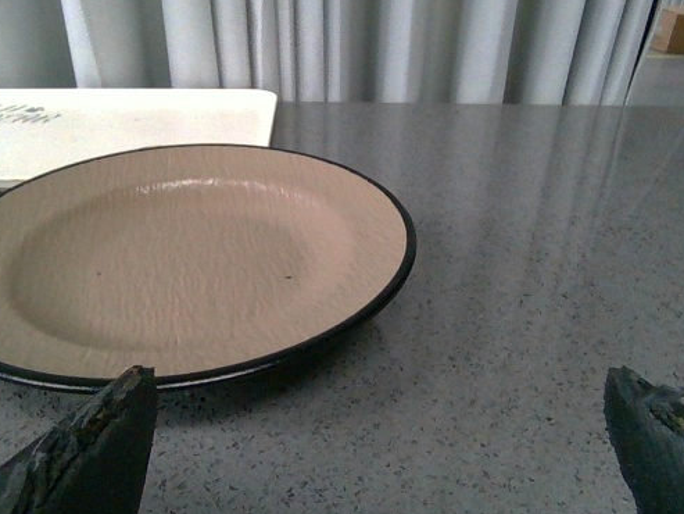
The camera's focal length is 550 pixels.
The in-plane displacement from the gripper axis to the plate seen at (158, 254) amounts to 3.8 in to the left and 3.0 in down.
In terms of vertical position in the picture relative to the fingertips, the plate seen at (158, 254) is further up.
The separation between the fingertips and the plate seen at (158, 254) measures 8.6 in.
